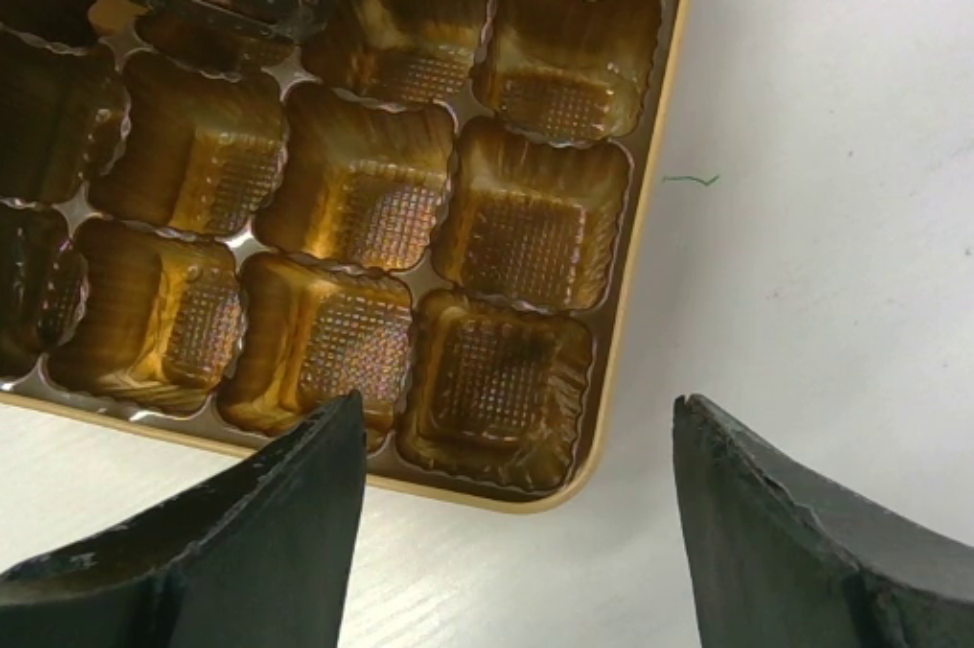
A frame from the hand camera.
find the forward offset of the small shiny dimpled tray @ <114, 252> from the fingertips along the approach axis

6.4 cm

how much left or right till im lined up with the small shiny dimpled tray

left: 10.3 cm

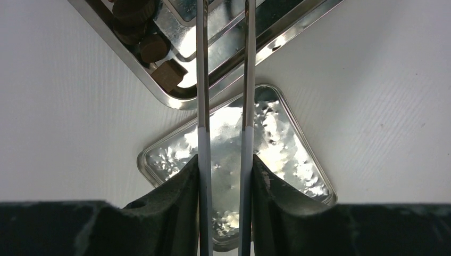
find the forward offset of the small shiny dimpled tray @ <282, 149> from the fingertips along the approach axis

6.6 cm

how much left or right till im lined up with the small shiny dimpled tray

right: 6.3 cm

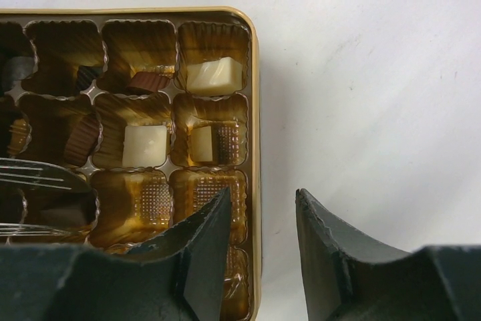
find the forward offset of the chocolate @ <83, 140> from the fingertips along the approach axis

4.3 cm

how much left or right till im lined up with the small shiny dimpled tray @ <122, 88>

left: 8.7 cm

